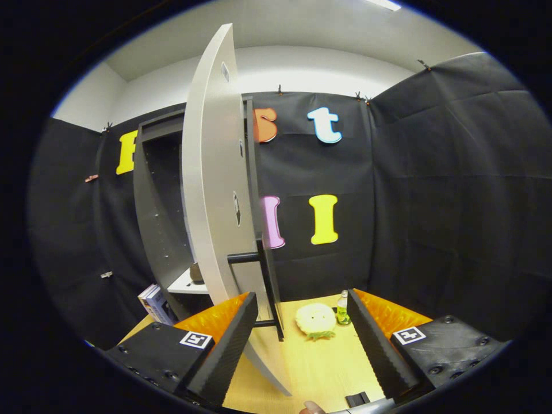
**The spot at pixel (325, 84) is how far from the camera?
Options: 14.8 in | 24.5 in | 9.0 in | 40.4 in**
40.4 in

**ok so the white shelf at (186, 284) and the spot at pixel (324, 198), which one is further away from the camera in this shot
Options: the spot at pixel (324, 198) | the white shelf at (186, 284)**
the spot at pixel (324, 198)

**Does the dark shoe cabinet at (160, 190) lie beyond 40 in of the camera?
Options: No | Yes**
No

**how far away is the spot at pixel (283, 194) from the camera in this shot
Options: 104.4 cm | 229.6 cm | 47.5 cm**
104.4 cm

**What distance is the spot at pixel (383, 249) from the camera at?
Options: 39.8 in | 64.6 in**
39.8 in

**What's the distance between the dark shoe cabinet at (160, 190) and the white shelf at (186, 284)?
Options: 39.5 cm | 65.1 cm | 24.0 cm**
39.5 cm

